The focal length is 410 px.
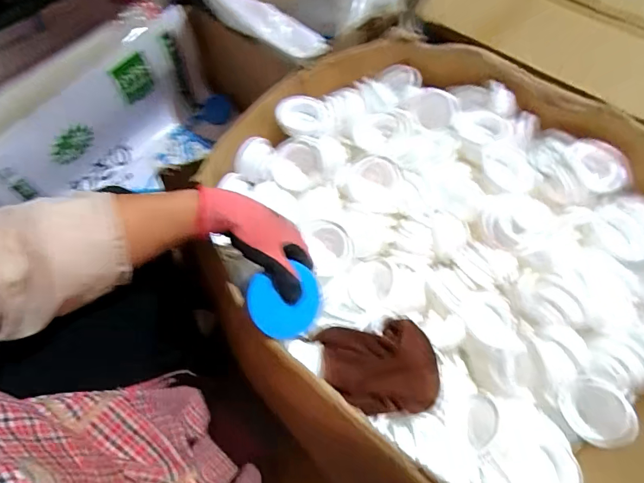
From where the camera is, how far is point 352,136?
0.690m

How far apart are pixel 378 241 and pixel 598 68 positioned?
724mm

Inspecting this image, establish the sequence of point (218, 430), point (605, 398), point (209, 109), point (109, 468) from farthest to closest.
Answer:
1. point (209, 109)
2. point (218, 430)
3. point (605, 398)
4. point (109, 468)

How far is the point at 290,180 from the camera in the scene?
0.628 m

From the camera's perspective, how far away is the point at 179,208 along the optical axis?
40.7 centimetres

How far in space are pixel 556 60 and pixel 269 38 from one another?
62.6 cm

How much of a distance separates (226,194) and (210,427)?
508mm

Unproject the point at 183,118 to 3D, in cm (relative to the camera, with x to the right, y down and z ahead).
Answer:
(-34.3, -30.4, 99.6)

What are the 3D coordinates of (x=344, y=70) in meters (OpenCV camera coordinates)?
(0.034, -0.276, 0.674)

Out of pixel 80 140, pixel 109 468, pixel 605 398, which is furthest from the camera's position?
pixel 80 140

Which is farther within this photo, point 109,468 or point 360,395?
point 360,395

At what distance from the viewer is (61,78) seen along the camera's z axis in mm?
746

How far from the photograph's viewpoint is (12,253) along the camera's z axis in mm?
331

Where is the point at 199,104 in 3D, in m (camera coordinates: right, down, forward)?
(-0.315, -0.353, 1.040)

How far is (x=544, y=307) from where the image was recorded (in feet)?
1.869

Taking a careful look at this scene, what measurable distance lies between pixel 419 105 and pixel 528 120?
0.169 m

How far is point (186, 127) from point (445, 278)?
73.4cm

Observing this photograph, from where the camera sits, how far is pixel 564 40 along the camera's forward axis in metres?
0.889

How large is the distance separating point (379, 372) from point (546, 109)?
483 mm

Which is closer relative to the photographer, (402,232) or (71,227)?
(71,227)

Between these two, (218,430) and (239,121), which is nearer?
(239,121)

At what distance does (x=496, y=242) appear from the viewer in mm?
596

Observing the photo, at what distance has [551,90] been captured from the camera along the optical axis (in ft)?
2.163
